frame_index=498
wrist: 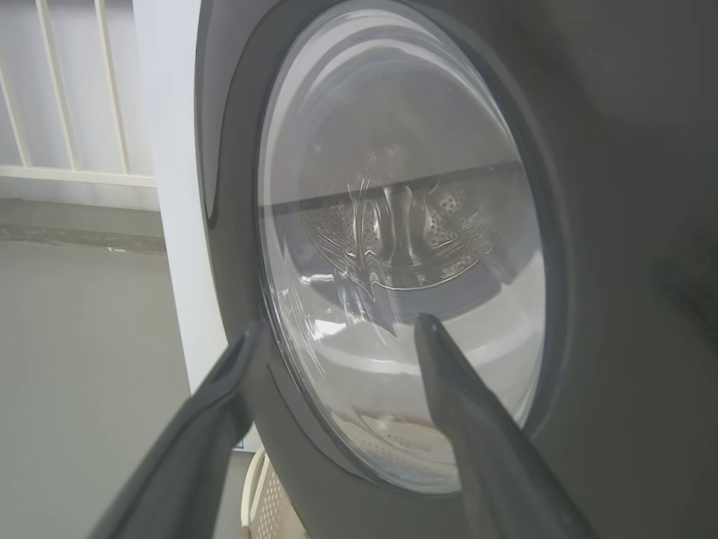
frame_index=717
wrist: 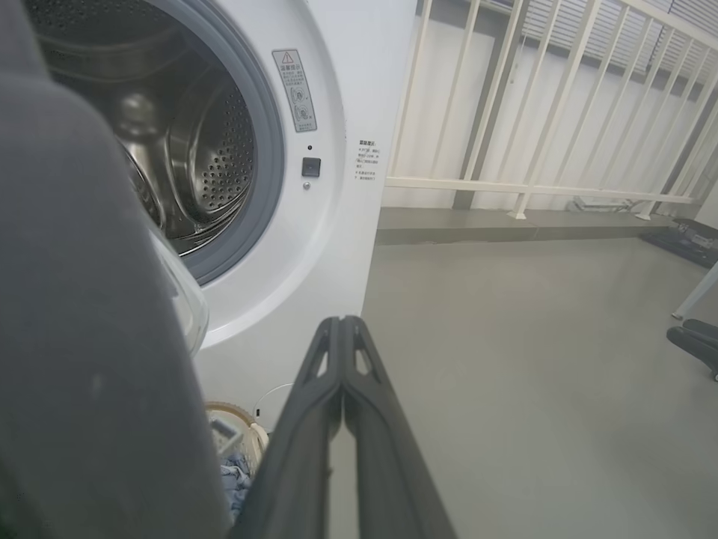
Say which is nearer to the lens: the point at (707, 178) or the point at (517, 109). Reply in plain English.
It looks like the point at (517, 109) is nearer.
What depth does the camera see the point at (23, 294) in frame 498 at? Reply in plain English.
I'd say 878 millimeters.
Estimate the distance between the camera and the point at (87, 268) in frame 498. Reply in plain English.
1003 millimeters, roughly.
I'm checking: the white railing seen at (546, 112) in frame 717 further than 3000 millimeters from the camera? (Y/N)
N
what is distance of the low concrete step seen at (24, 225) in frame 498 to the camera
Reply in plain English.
Depth: 1015 millimeters.
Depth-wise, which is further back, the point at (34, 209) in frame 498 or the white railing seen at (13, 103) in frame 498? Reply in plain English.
The more distant is the point at (34, 209) in frame 498.
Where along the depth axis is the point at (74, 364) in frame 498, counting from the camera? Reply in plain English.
About 722 millimeters.
